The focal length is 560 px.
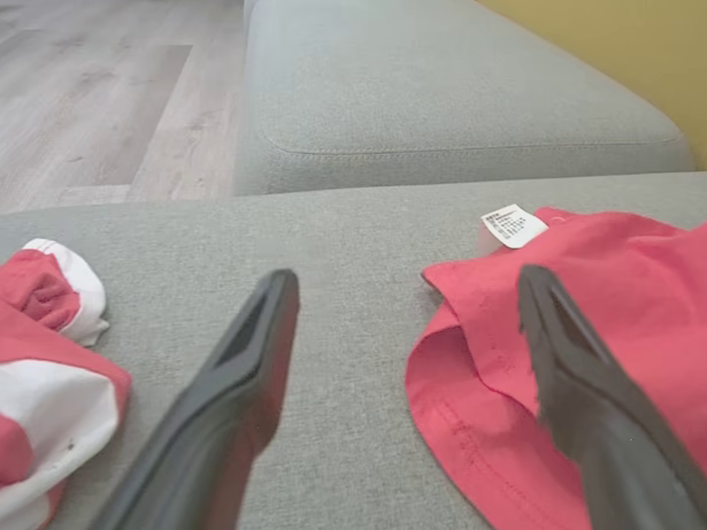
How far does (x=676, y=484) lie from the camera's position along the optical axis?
0.06 m

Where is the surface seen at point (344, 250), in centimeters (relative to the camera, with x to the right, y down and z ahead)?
(-0.5, -1.0, 35.8)

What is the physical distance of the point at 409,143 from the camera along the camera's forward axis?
60.8 cm

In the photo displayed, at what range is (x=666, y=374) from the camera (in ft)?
0.69

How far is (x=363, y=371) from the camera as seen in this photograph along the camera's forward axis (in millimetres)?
267

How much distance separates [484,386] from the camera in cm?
25.0

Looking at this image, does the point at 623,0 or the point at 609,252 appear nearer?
the point at 609,252

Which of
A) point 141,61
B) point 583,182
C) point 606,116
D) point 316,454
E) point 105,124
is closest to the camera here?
point 316,454

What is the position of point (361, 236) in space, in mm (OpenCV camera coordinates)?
(6, -19, 374)

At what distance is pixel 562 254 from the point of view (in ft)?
0.89

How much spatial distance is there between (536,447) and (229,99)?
1.66m

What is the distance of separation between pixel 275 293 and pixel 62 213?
395 millimetres

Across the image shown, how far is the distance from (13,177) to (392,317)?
1260 mm

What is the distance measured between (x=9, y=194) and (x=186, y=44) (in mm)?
1293

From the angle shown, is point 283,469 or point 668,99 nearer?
point 283,469

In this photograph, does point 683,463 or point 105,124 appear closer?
point 683,463

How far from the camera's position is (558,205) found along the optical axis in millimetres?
418

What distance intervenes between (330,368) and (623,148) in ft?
1.73

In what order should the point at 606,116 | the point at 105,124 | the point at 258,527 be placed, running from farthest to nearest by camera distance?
the point at 105,124 → the point at 606,116 → the point at 258,527

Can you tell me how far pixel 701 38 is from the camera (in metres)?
0.68

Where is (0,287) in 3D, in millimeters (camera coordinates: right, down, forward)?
(-163, 10, 273)

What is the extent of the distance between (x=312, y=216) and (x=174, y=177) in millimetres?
956

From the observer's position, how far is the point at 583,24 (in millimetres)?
955
